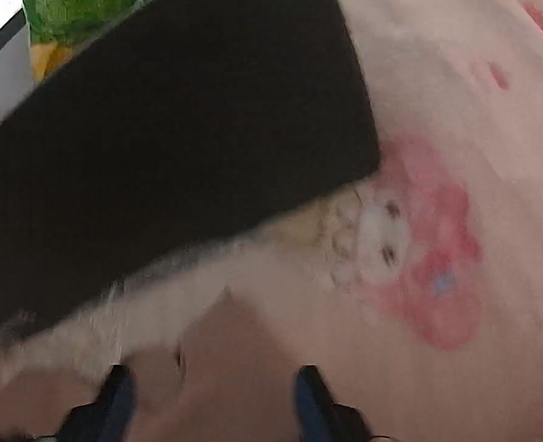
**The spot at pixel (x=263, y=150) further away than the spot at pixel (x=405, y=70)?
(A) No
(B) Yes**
(A)

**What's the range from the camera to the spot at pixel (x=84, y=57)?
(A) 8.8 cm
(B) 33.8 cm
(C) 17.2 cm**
(A)

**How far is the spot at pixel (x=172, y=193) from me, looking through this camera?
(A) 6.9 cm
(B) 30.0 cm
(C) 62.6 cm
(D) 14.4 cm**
(D)

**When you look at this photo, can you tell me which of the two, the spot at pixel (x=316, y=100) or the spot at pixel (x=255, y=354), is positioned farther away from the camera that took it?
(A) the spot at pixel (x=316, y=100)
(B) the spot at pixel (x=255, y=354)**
(B)

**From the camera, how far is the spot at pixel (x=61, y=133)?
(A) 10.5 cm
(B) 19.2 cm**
(A)

